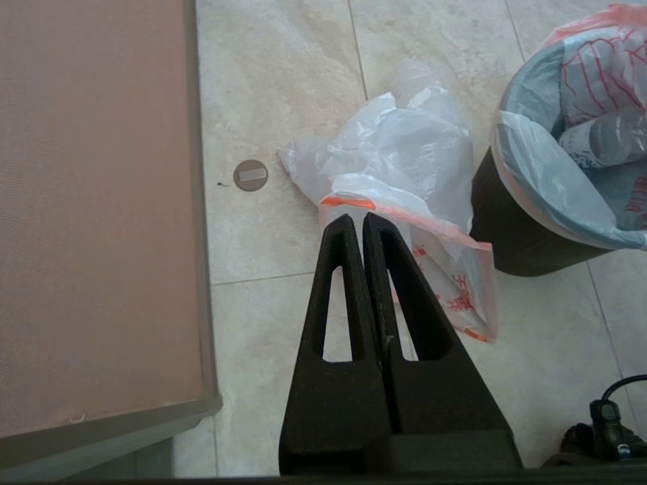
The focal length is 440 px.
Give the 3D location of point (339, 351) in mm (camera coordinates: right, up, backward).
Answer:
(24, -163, -651)

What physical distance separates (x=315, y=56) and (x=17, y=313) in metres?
0.684

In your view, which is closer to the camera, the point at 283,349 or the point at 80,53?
the point at 80,53

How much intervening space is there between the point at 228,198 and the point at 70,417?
1.426 ft

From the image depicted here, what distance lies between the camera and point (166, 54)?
63.6 cm

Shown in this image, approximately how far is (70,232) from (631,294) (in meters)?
0.770

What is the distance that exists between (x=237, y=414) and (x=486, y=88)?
2.303 ft

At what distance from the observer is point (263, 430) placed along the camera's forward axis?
0.632m

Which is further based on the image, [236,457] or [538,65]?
[236,457]

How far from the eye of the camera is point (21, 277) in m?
0.306

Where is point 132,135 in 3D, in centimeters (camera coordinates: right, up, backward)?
(-21.2, 11.8, -48.7)

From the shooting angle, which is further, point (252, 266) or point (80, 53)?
point (252, 266)

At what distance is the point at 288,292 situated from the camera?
0.673m

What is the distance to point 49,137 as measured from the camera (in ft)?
1.162

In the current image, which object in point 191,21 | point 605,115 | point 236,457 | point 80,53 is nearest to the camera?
point 80,53

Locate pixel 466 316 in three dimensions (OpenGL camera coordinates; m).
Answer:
(0.202, -0.105, -0.619)

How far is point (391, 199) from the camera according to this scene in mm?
440

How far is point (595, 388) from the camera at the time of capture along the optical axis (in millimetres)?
643

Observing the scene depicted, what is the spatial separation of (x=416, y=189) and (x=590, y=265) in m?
0.390

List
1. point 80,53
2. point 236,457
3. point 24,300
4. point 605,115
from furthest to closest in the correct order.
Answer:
point 236,457 → point 605,115 → point 80,53 → point 24,300

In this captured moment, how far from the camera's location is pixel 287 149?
28.72 inches

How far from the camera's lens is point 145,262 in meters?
0.474

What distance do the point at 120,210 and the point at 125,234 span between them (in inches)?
0.95
